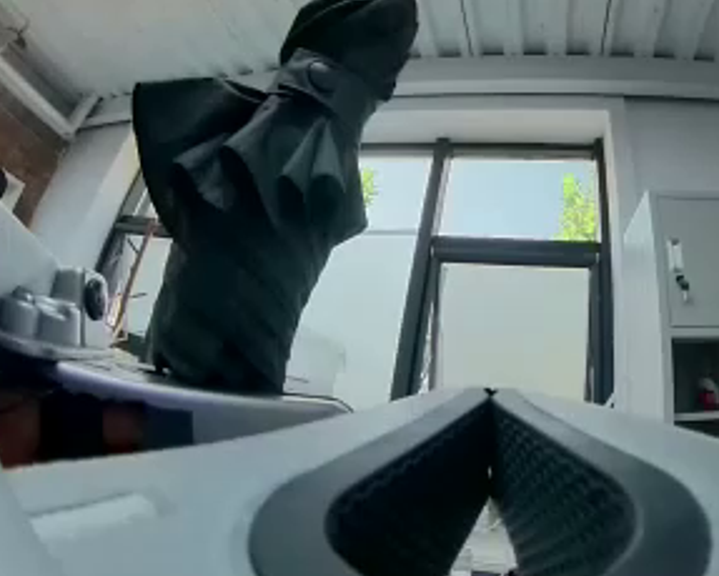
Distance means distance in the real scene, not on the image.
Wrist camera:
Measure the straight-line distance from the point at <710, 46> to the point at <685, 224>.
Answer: Best guess: 51.4 in.
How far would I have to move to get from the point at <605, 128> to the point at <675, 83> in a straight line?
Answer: Around 17.9 in.
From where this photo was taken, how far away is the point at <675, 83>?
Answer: The point at <675, 83> sits about 48.8 in away.
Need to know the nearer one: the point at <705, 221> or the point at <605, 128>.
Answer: The point at <705, 221> is closest.
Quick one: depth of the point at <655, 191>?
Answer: Maybe 35.7 in.
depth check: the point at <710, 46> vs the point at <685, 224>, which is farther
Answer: The point at <710, 46>, by depth.
